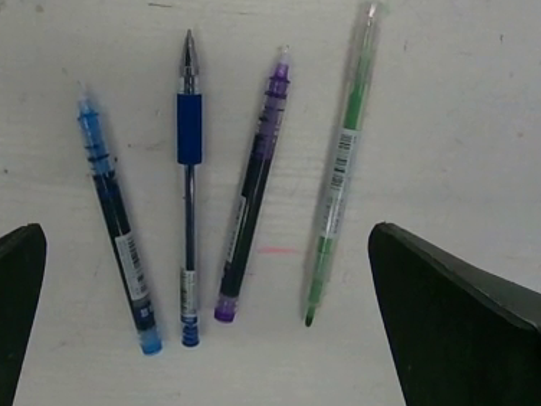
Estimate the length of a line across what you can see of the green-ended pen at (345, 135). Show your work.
Physical size ≈ 14.5 cm
Endpoints: (307, 326), (373, 3)
Size in pixels = √((373 - 307)² + (326 - 3)²) = 330 px
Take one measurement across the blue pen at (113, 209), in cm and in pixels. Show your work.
Physical size ≈ 11.8 cm
Endpoints: (82, 94), (153, 354)
Size in pixels = √((153 - 82)² + (354 - 94)²) = 270 px
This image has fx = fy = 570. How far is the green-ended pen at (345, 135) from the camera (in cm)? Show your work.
Depth = focal length × physical size / size in pixels = 570 × 14.5 / 330 = 25.0 cm
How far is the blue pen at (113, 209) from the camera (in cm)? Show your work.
Depth = focal length × physical size / size in pixels = 570 × 11.8 / 270 = 24.9 cm
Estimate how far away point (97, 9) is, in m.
0.227
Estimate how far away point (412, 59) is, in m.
0.242
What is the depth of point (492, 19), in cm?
24.1
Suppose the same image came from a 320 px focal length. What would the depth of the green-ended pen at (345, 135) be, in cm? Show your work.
Depth = focal length × physical size / size in pixels = 320 × 14.5 / 330 = 14.1 cm
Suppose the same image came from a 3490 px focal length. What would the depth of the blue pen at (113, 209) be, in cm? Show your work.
Depth = focal length × physical size / size in pixels = 3490 × 11.8 / 270 = 152.5 cm
